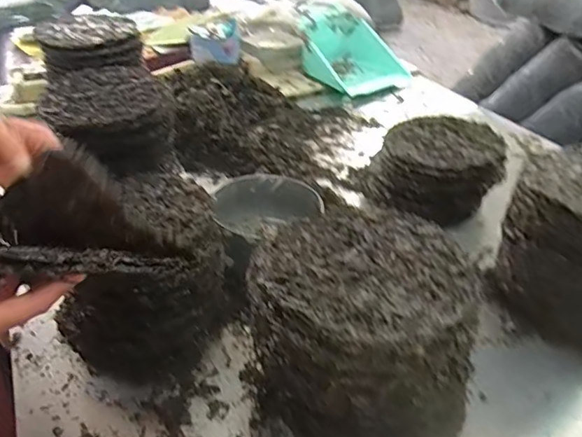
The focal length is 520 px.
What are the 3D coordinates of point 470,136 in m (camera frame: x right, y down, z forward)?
(0.307, -0.142, 0.979)

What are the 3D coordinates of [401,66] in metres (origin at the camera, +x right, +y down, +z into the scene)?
(0.297, -0.424, 1.540)

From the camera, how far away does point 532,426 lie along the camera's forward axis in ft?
2.088

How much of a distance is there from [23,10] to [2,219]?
165.8cm

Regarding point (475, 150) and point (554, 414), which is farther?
point (475, 150)

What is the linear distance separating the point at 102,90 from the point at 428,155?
55.6 centimetres

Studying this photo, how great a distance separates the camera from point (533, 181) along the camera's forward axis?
2.344 ft

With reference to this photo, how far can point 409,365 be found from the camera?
1.551ft

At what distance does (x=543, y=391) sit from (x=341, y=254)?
13.38 inches

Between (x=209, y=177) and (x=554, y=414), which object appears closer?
(x=554, y=414)

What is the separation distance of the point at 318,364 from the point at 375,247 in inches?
5.73

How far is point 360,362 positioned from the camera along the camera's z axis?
46.9 cm

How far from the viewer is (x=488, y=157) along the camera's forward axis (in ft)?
3.031

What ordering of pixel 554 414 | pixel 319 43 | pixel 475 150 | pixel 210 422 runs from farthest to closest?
pixel 319 43, pixel 475 150, pixel 554 414, pixel 210 422

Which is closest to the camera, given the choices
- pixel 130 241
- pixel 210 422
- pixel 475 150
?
pixel 130 241

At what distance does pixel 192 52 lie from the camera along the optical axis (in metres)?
1.410

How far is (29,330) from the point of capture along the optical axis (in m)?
0.670

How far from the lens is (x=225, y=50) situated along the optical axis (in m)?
1.397

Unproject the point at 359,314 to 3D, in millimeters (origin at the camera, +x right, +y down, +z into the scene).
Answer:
(58, 86, 476)

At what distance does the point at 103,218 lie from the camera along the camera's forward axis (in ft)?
1.277

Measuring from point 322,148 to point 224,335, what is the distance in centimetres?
59.4

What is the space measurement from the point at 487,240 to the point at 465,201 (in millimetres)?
86

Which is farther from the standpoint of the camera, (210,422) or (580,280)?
(580,280)
